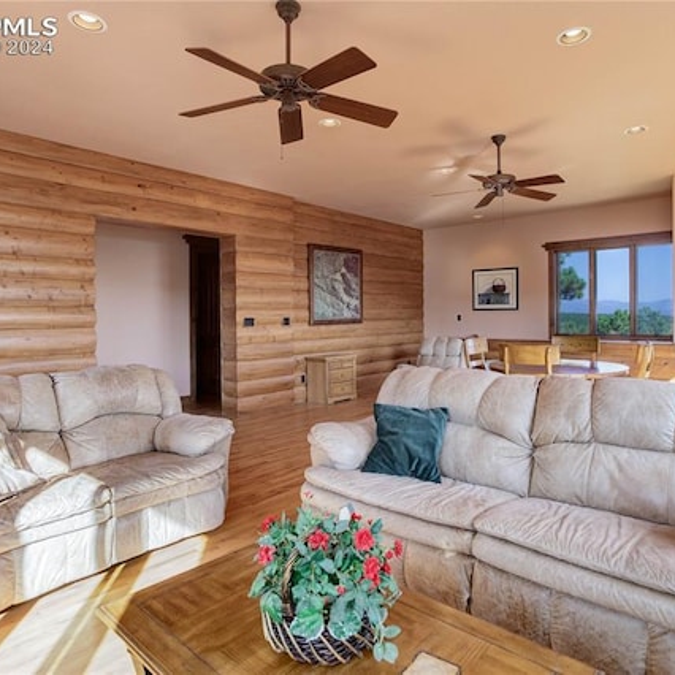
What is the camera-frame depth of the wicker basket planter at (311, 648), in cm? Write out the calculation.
Opposite edges: (264, 638), (373, 645)
Actual size across the line of sight: about 29.1 cm
Size in pixels = sqrt((373 - 264)^2 + (645 - 638)^2) = 109 px
Focal length: about 510 px
Distance = focal length * actual size / size in pixels = 510 * 29.1 / 109 = 136.2 cm
